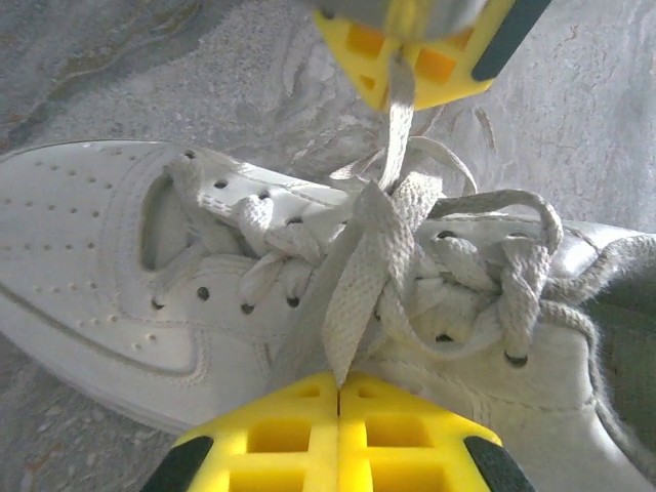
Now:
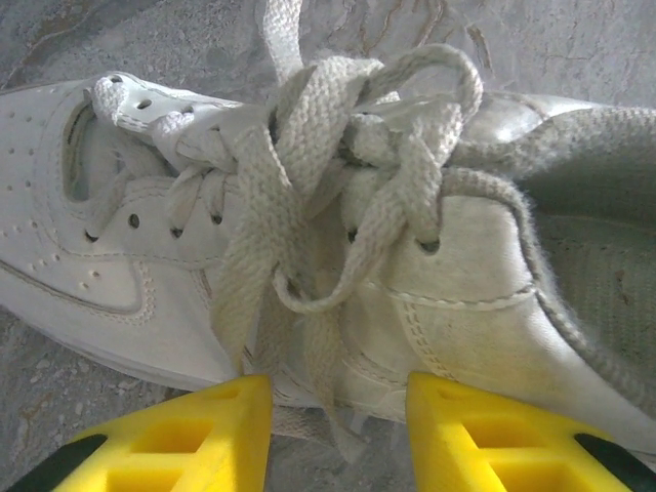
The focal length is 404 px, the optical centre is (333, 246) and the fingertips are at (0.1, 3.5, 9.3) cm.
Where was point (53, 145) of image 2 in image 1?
[126, 213]
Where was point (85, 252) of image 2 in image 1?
[148, 318]
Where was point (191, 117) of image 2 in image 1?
[271, 204]
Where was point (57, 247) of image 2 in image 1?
[117, 310]
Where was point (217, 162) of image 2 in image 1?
[310, 257]
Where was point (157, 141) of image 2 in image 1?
[244, 228]
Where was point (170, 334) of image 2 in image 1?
[220, 398]
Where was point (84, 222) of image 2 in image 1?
[153, 291]
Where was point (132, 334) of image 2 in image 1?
[177, 394]
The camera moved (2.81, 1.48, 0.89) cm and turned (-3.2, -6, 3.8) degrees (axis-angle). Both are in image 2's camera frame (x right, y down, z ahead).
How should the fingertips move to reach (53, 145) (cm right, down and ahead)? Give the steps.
Same point in image 1: (126, 213)
Lens distortion: small
Without the rotation = (126, 213) rotated by (3.2, 6, -3.8) degrees = (174, 204)
Parallax in x = 174 − 53 = 121 px
Pixels from centre = 174 − 333 = -159 px
Depth = (focal length × move right − pixels from centre × move ahead) ÷ parallax = (404 × 2.81 − (-159) × 0.89) ÷ 121 = (1135.24 − (-141.51)) ÷ 121 = 1276.75 ÷ 121 = 10.6 cm
Right of the camera = (x − centre x) × depth ÷ focal length = (53 − 333) × 10.6 ÷ 404 = -7.3 cm
Down from the camera = (y − centre y) × depth ÷ focal length = (145 − 246) × 10.6 ÷ 404 = -2.6 cm
Offset = (right, down, depth) − fingertips = (-7.3, -2.6, 10.6) − (0.1, 3.5, 9.3) = (-7.4, -6.1, 1.3) cm
Between the fingers? no
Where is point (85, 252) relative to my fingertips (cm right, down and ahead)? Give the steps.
Same point in image 1: (148, 318)
Lens distortion: small
Without the rotation = (148, 318) rotated by (3.2, 6, -3.8) degrees = (202, 303)
Parallax in x = 202 − 85 = 117 px
Pixels from centre = 202 − 333 = -131 px
Depth = (focal length × move right − pixels from centre × move ahead) ÷ parallax = (404 × 2.81 − (-131) × 0.89) ÷ 117 = (1135.24 − (-116.59)) ÷ 117 = 1251.83 ÷ 117 = 10.7 cm
Right of the camera = (x − centre x) × depth ÷ focal length = (85 − 333) × 10.7 ÷ 404 = -6.6 cm
Down from the camera = (y − centre y) × depth ÷ focal length = (252 − 246) × 10.7 ÷ 404 = 0.2 cm
Offset = (right, down, depth) − fingertips = (-6.6, 0.2, 10.7) − (0.1, 3.5, 9.3) = (-6.7, -3.3, 1.4) cm
Between the fingers? no
